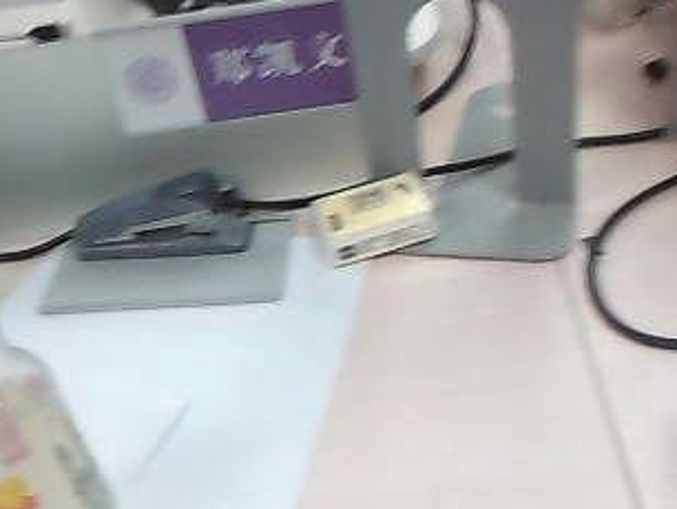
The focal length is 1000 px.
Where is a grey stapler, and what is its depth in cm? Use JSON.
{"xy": [189, 215], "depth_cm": 74.2}
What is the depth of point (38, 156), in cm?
76.7
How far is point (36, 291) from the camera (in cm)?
76.7
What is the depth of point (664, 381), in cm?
59.7
